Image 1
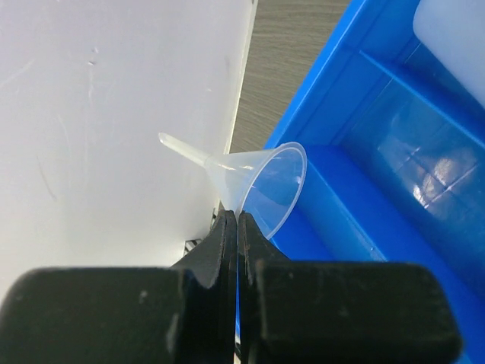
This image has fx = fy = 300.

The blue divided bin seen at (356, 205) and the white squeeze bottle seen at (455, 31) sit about 4.7 inches from each other.
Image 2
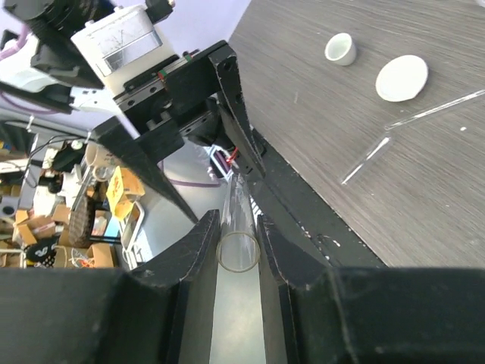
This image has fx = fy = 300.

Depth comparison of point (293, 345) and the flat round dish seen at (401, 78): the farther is the flat round dish seen at (401, 78).
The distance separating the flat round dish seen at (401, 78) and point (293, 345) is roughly 17.6 inches.
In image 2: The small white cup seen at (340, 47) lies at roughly 19.1 inches from the camera.
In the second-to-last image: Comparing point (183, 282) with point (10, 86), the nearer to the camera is point (183, 282).
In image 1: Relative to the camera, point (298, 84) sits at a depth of 12.6 inches.
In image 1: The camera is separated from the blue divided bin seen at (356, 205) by 8.6 inches.
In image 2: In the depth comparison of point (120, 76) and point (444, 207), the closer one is point (120, 76).
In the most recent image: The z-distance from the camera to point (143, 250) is 35.1 inches.
